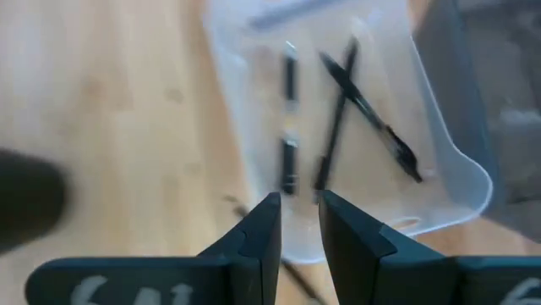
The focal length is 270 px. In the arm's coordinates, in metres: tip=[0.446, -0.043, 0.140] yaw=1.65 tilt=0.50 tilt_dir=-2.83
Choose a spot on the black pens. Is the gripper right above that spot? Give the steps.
Black pens: pixel (369, 108)
Where the gripper would land: (304, 196)
Offset right in the image ≈ 0.062 m
Offset up in the image ≈ 0.080 m
Image right, in the arm's axes = (cos(yaw), sin(yaw)) = (cos(1.65), sin(1.65)) = (-0.079, 0.997)
Image up, in the arm's axes = (-sin(yaw), cos(yaw)) = (-0.997, -0.079)
Move = offset right × image right + offset up × image up = 0.062 × (-0.079, 0.997) + 0.080 × (-0.997, -0.079) = (-0.085, 0.055) m
New position = tip + move = (0.446, -0.043) + (-0.085, 0.055) = (0.361, 0.012) m
Length of the move = √((-0.085)² + 0.055²) = 0.101 m
Lined up (within 0.02 m)? 0.101 ≥ 0.02, so no
